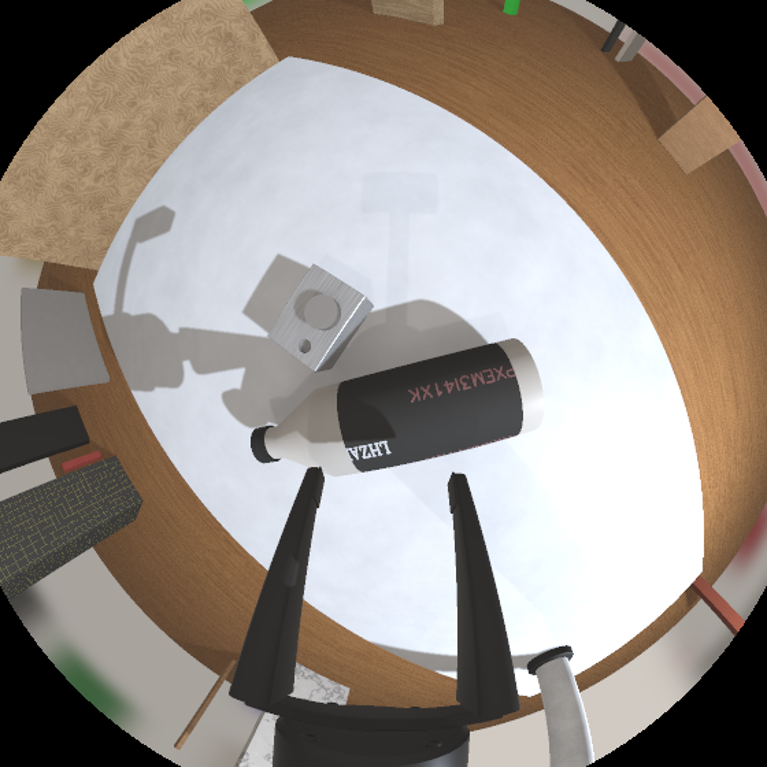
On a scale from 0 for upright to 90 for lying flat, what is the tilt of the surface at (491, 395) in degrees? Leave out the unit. 80
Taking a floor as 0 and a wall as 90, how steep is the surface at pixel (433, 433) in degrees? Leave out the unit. 14
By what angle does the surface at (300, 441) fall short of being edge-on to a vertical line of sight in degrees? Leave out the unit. 63
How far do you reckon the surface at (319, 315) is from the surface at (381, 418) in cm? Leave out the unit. 7.8
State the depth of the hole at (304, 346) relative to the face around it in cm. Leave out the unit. 0.6
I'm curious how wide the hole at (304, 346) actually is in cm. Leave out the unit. 1.0
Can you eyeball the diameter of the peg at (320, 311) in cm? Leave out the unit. 2.4
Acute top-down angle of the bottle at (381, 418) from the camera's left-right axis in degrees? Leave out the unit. 15
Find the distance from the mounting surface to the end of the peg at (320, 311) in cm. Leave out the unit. 0.9
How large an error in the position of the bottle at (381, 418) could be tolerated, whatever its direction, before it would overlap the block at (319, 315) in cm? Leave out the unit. 1.1
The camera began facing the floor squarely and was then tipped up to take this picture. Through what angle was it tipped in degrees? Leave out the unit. 9
